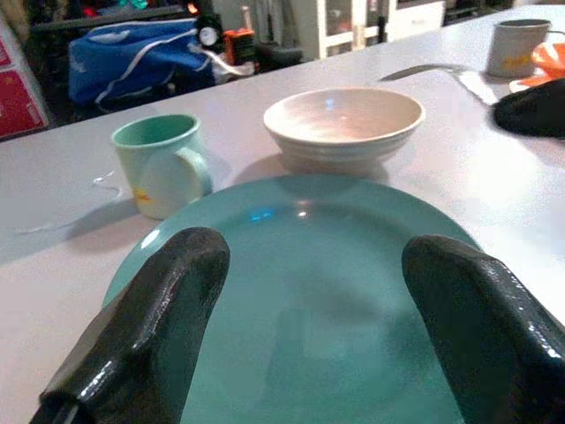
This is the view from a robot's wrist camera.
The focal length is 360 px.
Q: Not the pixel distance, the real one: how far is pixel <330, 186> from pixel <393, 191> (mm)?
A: around 51 mm
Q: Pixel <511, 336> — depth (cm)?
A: around 6 cm
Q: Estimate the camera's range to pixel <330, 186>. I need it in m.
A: around 0.30 m
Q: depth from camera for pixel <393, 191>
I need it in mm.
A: around 278 mm
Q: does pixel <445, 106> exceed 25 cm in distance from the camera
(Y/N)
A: Y
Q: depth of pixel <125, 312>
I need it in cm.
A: around 6 cm
